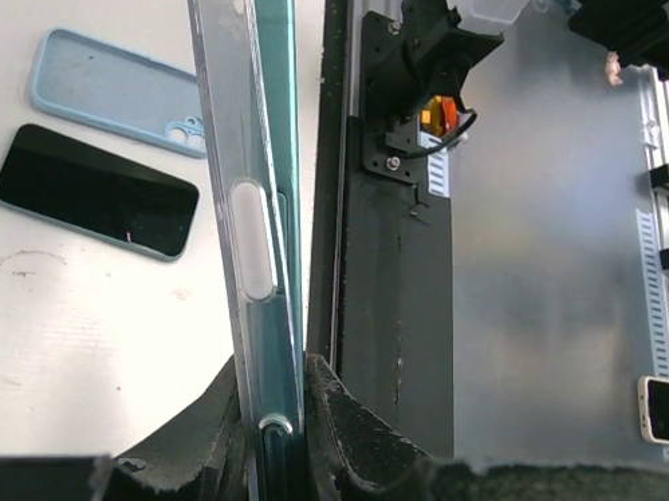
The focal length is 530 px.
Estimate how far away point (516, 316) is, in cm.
57.4
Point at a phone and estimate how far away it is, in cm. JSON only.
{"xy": [61, 180], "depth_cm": 40.1}
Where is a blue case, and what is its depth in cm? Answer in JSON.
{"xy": [97, 83], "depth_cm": 42.6}
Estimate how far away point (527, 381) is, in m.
0.559
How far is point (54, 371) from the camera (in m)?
0.379
